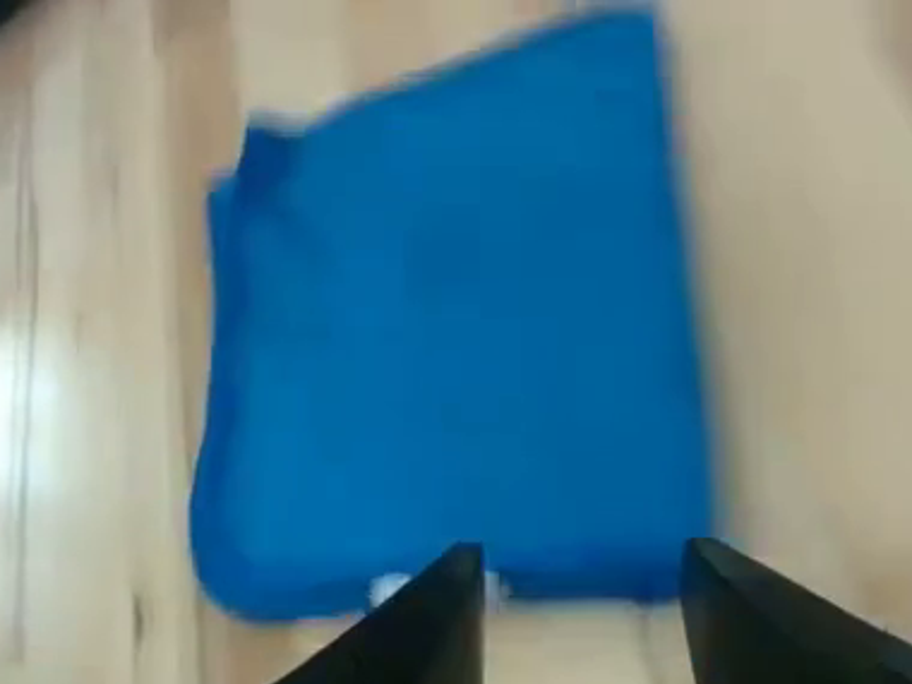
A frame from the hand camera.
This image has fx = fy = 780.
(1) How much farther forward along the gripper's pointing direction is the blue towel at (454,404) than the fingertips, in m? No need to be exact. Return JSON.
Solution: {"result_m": 0.09}
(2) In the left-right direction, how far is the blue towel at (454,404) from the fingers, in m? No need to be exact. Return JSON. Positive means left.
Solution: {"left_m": 0.02}
